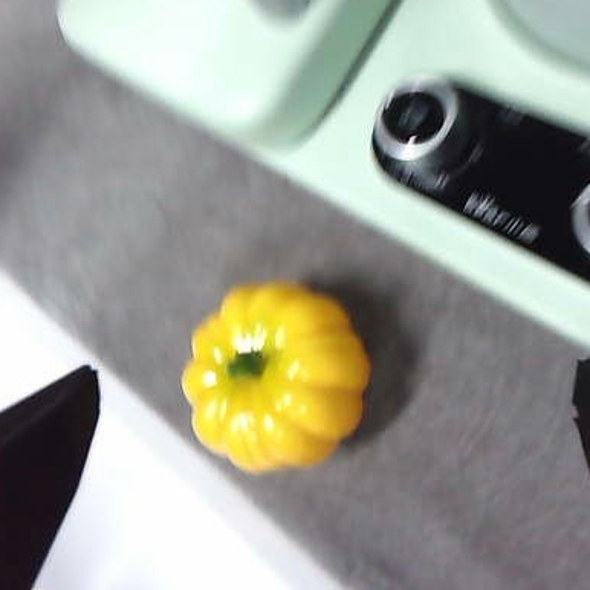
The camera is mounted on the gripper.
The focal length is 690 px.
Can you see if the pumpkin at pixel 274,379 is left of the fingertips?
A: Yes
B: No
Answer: A
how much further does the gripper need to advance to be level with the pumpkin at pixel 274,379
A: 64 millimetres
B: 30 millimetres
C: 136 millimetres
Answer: C
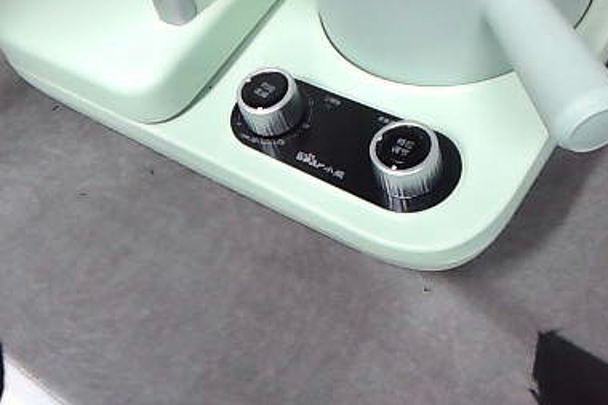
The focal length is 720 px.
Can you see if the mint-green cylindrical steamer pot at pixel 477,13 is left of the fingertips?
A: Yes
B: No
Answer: B
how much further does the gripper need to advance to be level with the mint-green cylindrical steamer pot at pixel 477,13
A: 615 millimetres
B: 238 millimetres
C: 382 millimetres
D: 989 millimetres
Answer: B
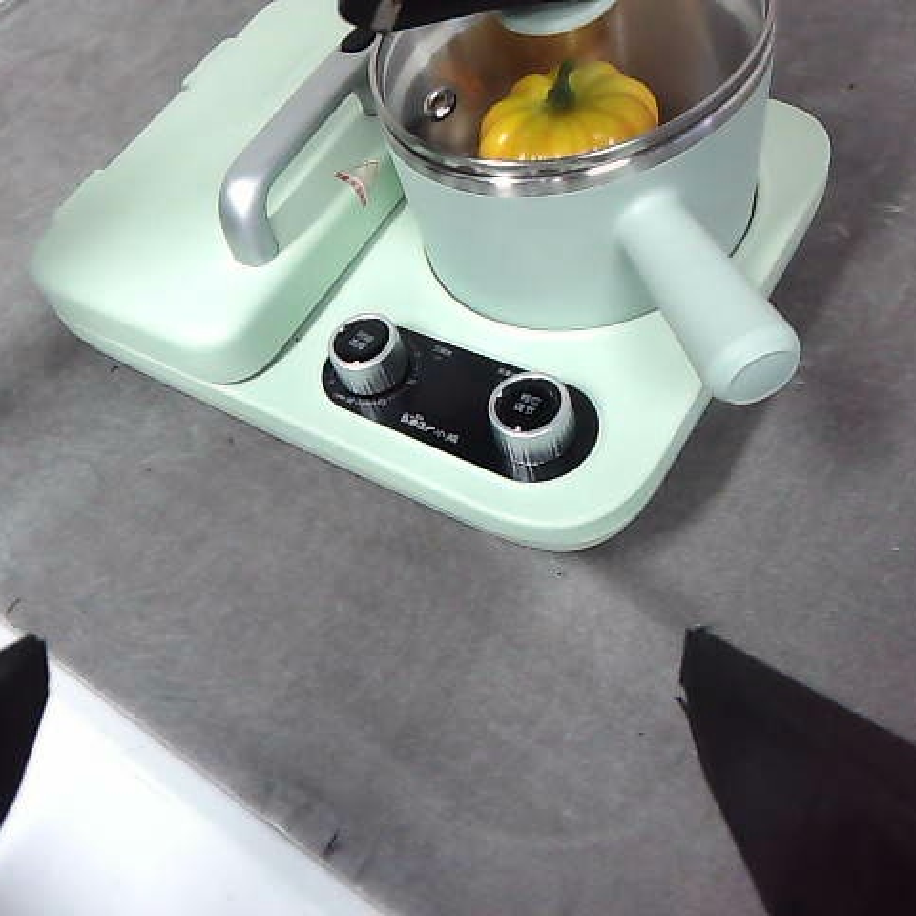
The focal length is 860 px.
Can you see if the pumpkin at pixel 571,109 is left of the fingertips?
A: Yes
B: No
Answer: B
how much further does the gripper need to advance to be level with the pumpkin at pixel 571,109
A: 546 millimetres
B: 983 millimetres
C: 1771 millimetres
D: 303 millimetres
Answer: D
